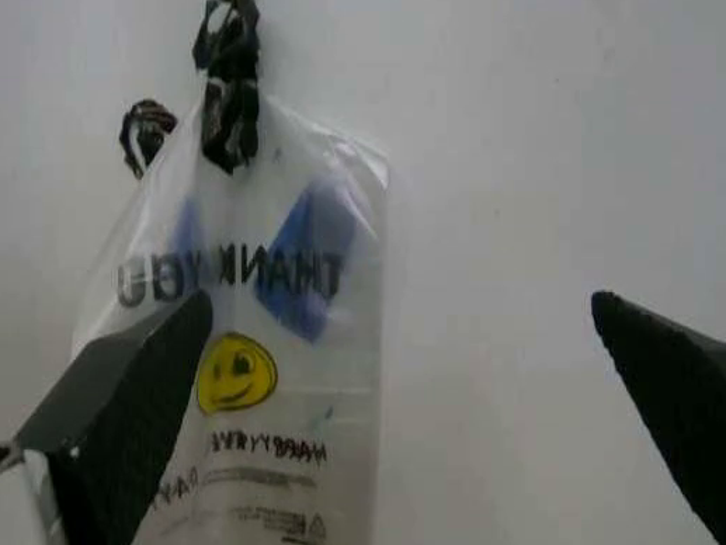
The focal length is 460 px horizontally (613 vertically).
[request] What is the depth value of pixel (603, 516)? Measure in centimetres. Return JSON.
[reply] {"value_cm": 41.6}
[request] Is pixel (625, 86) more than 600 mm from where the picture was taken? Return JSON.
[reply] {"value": false}
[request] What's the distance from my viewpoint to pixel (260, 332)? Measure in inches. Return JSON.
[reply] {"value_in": 17.8}
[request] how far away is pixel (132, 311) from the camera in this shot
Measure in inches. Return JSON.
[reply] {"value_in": 14.7}
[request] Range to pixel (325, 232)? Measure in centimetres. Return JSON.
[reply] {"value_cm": 43.4}
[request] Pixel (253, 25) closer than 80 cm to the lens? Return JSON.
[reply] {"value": true}
